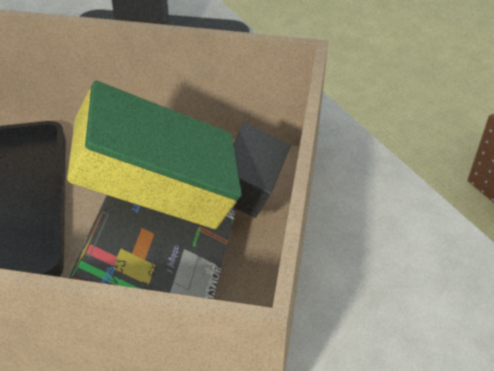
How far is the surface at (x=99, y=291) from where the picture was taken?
15 inches
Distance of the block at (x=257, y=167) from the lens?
20 inches
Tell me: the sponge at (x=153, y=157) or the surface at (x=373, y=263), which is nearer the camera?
the sponge at (x=153, y=157)
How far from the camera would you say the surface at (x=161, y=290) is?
18 inches
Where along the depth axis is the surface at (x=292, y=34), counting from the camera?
103 inches
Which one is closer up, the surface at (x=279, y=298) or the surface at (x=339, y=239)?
the surface at (x=279, y=298)
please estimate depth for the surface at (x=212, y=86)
24 inches
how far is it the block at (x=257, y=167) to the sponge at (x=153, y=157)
4 inches
